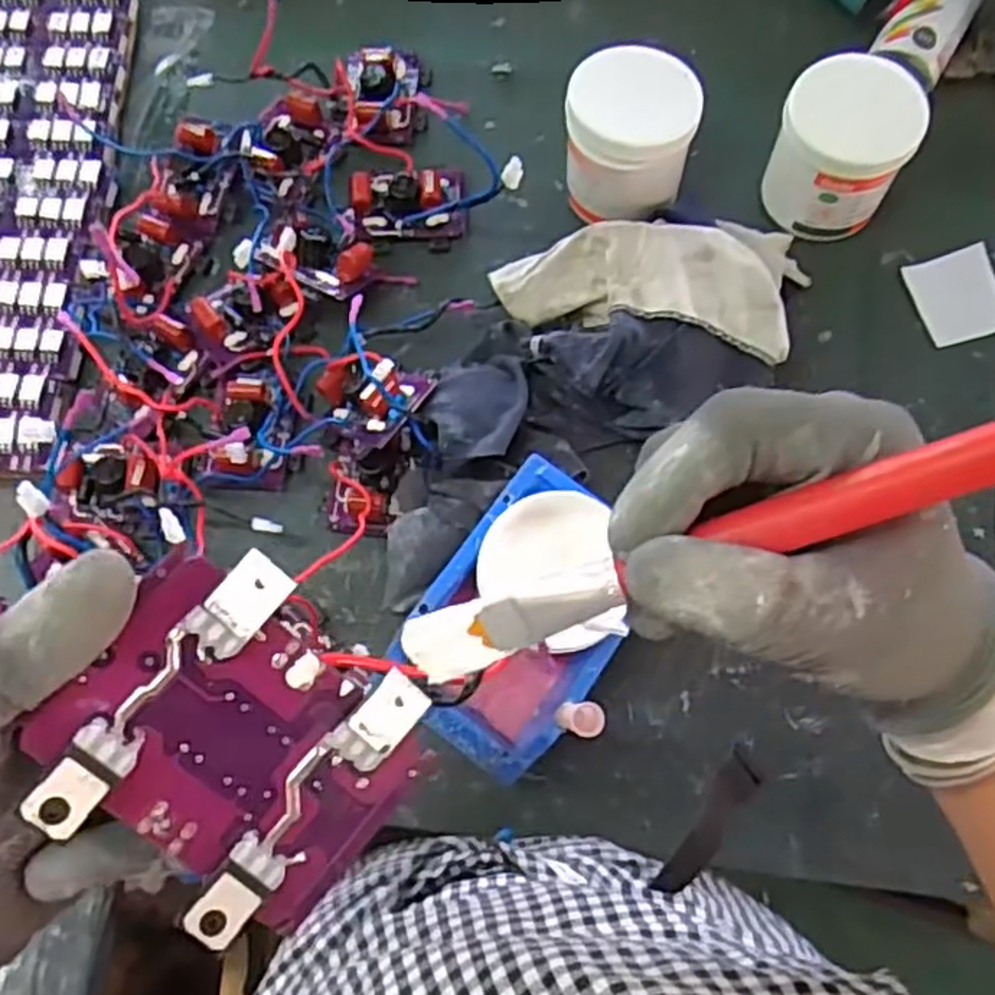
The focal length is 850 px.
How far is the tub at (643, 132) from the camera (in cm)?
66.0
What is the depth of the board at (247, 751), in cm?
23.4
